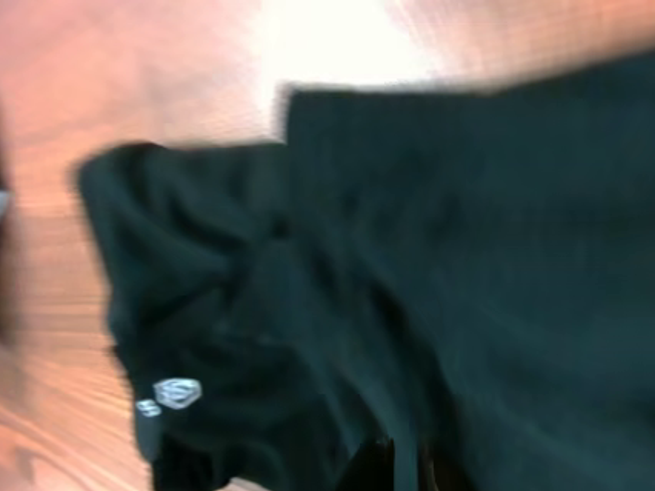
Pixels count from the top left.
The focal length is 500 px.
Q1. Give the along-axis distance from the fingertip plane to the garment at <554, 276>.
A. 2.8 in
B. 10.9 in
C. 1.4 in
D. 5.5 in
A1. A

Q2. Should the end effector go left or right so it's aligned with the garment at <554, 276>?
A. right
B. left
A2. A

